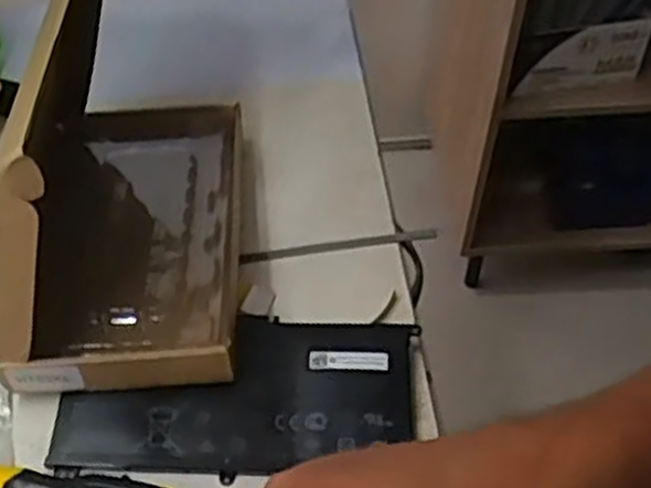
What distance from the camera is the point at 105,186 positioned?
61.7 centimetres

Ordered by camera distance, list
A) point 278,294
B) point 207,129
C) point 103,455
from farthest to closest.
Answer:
point 207,129, point 278,294, point 103,455

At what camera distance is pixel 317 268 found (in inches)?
20.46

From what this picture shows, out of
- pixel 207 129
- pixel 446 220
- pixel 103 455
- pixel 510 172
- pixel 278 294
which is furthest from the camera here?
pixel 446 220

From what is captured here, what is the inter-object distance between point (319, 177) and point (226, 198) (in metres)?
0.07

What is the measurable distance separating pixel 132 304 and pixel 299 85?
238mm

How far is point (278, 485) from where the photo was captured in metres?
0.31

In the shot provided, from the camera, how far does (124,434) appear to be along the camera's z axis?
429mm

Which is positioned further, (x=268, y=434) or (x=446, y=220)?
(x=446, y=220)

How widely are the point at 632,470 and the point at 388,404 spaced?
0.14 meters

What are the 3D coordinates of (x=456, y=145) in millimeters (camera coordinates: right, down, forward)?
(216, -163, 1558)

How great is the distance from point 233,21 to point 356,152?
0.642 ft

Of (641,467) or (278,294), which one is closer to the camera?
(641,467)

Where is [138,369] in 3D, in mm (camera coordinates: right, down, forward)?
(-95, 64, 431)

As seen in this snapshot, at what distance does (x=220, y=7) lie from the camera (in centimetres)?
72.2

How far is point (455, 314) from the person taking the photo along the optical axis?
5.218 feet

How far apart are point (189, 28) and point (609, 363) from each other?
1117 mm

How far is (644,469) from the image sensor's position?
33.8 cm

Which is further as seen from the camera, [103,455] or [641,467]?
[103,455]

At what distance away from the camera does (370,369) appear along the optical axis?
45.6 centimetres

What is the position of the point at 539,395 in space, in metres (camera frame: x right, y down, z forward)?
(0.380, 0.279, 1.626)

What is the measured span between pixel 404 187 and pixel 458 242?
13.3 centimetres

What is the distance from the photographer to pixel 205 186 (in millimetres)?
549
